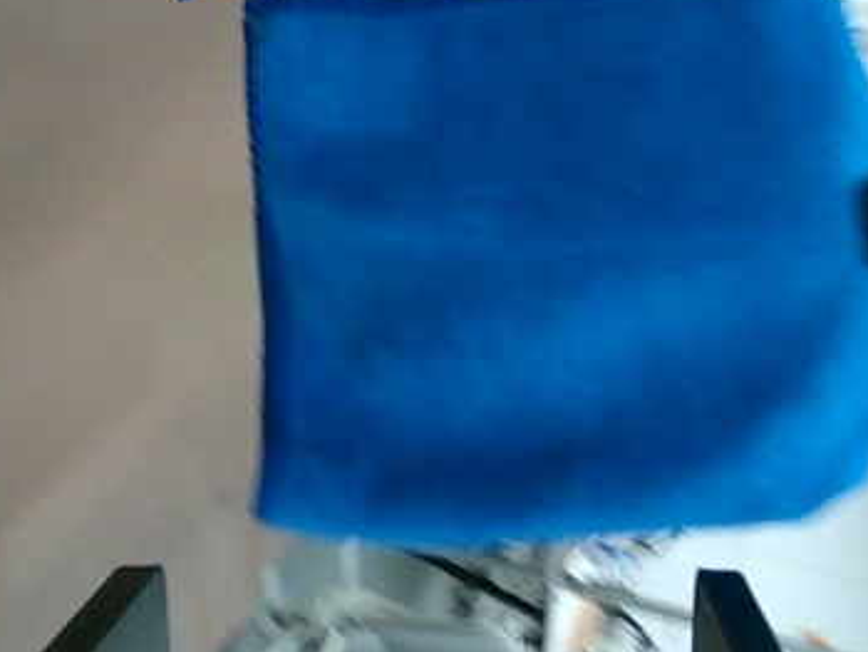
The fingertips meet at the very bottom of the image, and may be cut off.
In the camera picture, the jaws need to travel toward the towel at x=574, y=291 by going up.
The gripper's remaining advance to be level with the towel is 77 mm.
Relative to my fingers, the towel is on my right.
